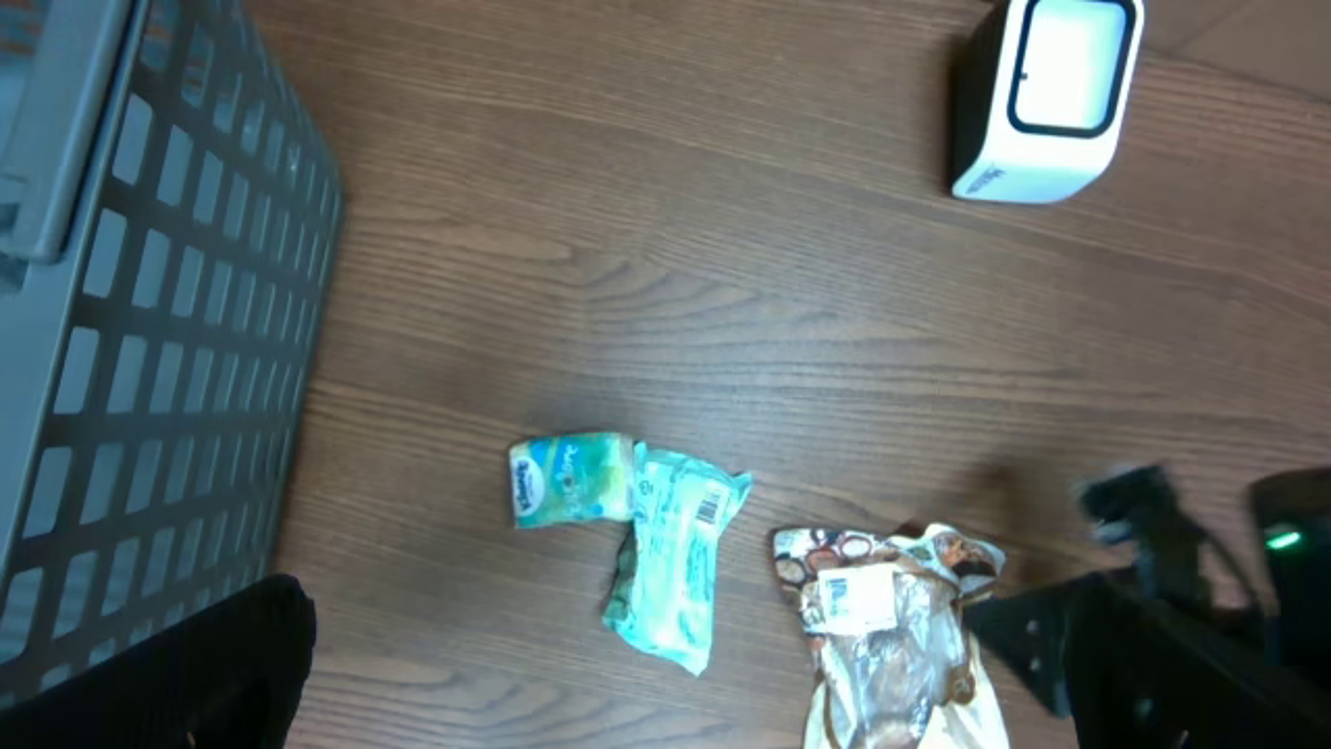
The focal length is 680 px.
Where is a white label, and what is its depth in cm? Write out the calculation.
Position in the image: (857, 593)
Edges: (854, 568), (860, 632)
Size in pixels = sqrt((860 - 854)^2 + (632 - 568)^2) = 64 px
Physical size ≈ 4.0 cm
Depth = focal length * physical size / size in pixels = 680 * 4.0 / 64 = 42.5 cm
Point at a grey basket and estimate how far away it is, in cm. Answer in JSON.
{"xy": [173, 179], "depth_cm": 24.4}
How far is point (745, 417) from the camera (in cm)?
45.7
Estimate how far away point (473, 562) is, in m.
0.435
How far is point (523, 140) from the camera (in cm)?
45.3
